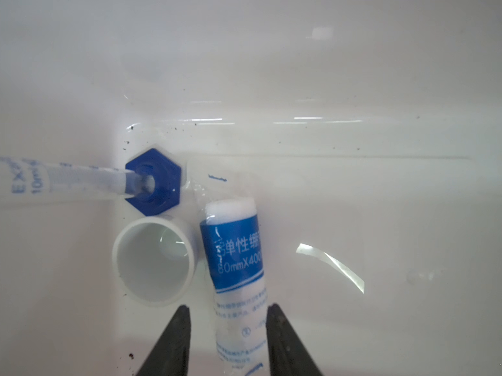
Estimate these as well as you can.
Which way in the frame, right or left, does the blue lid near (151, 163) need to be nudged to align with the gripper? right
Is moving left what the tiny white cup near (156, 285) must do to come in line with the stationary gripper? Answer yes or no. no
Which way in the image, up or down, should the robot move the tiny white cup near (156, 285) to put it at the blue lid near (151, 163)? up
